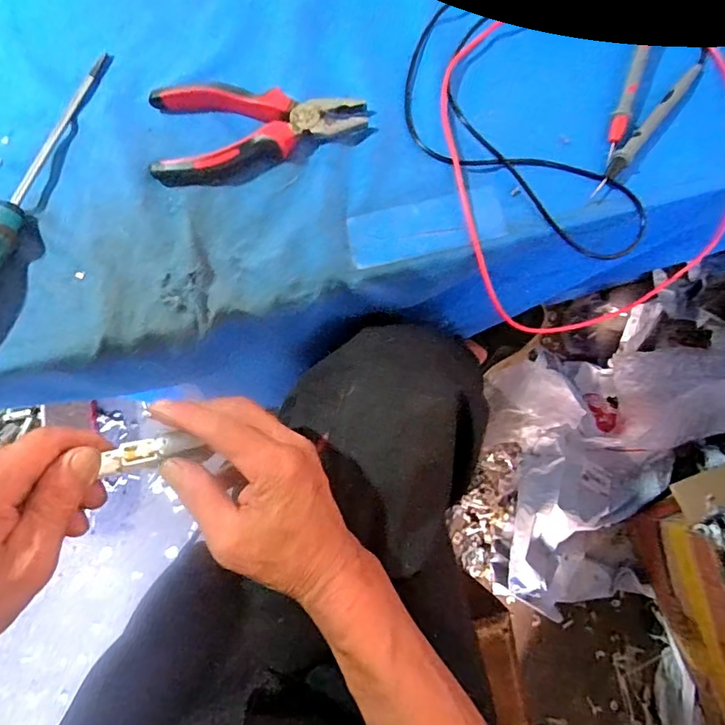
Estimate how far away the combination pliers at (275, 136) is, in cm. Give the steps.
Edge pixels: (153, 107), (367, 107)
Physical size across the line of sight ≈ 15.9 cm
Size in the image = 367 - 153 = 214 px
Focal length ≈ 500 px
Distance from the camera = focal length * physical size / size in the image = 500 * 15.9 / 214 = 37.1 cm
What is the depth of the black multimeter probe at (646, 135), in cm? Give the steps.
Edge pixels: (703, 71), (592, 194)
Physical size across the line of sight ≈ 12.4 cm
Size in the image = sqrt((703 - 592)^2 + (194 - 71)^2) = 166 px
Distance from the camera = focal length * physical size / size in the image = 500 * 12.4 / 166 = 37.3 cm
